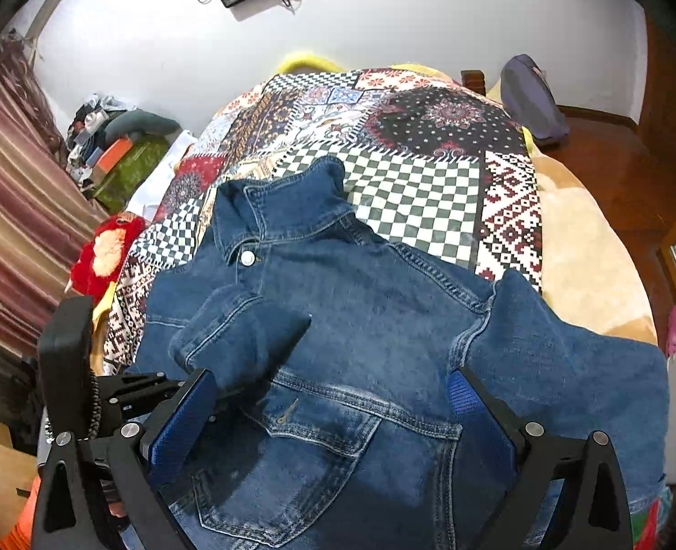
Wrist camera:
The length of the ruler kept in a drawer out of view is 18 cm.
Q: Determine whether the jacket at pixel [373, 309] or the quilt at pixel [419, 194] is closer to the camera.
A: The jacket.
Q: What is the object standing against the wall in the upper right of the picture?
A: It appears to be a dark grey or purplish bag.
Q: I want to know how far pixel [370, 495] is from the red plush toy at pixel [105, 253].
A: Approximately 795 mm.
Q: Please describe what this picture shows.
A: A blue denim jacket lies on a bed with a patchwork cover, while the two jaws of a gripper extend into view from the bottom of the picture.
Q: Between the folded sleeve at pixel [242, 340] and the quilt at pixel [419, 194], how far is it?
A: Approximately 245 mm.
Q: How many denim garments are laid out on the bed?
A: One garment
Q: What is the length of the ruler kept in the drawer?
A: 18 cm
